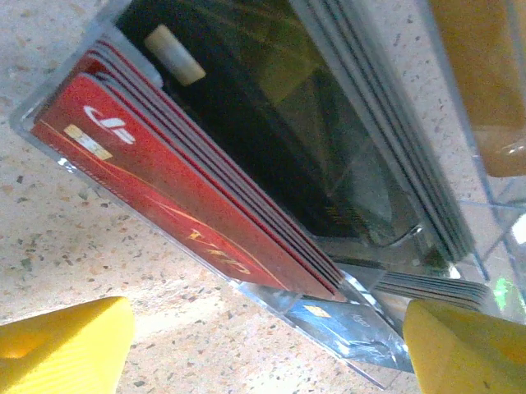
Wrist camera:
To reach the red cards at (189, 205), does the blue card at (345, 324) need to go left or right, judging by the image? left
With a forward move of 44 millimetres, do the fingertips end up short of where they'd be level with the blue card at (345, 324)? no
To drag the blue card at (345, 324) across to the red cards at (189, 205), does it go up or down in the image? up
